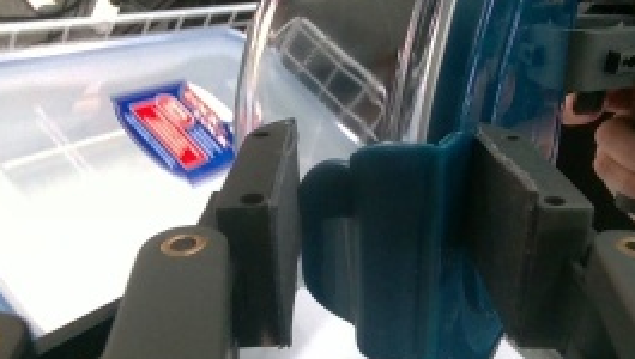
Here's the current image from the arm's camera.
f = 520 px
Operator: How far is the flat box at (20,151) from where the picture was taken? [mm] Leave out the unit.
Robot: 179
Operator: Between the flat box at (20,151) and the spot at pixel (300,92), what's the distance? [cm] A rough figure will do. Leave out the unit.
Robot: 10
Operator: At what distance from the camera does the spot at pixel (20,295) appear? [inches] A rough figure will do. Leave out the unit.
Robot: 6
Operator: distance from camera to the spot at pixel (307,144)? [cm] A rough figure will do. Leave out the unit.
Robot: 15
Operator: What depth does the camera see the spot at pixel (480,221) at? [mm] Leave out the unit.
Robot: 103
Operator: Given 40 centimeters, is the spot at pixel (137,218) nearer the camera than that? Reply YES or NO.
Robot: YES
